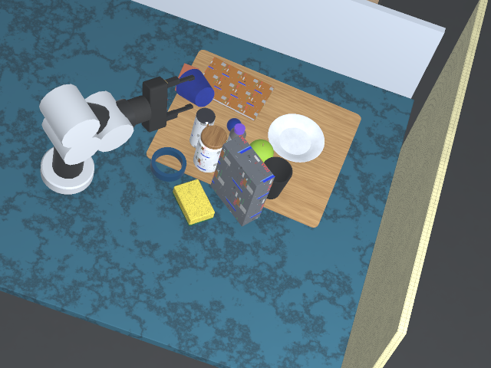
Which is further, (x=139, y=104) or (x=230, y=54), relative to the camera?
(x=230, y=54)

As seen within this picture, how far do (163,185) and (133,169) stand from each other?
94 millimetres

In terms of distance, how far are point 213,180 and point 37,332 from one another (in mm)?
1067

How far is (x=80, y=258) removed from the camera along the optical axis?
3.285 metres

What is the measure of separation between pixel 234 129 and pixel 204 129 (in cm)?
10.8

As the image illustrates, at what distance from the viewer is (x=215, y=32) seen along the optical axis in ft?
12.309

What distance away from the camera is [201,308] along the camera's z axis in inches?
128.91

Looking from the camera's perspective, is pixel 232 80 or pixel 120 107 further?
pixel 232 80

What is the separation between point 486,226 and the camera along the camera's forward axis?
470.7 centimetres

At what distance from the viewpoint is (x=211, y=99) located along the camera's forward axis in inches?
135.82

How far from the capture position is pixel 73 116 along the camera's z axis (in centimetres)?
310.8

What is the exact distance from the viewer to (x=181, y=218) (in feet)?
11.160

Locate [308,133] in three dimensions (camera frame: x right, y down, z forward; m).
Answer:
(0.181, -0.146, 3.614)

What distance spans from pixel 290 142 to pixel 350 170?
18.8 cm

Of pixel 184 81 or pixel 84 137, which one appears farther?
pixel 184 81

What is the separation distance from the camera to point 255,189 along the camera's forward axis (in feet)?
10.683

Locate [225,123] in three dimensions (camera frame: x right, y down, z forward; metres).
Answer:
(-0.056, -0.173, 3.587)
